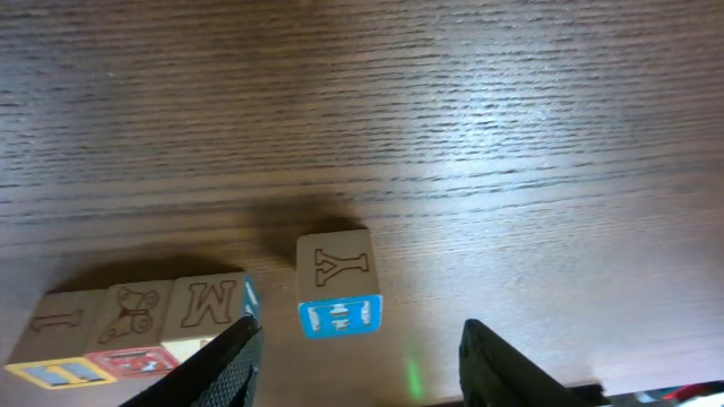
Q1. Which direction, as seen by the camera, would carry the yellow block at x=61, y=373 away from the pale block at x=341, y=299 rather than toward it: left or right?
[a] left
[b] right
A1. [a] left

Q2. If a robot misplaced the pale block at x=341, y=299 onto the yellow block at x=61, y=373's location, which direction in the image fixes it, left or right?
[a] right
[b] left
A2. [a] right

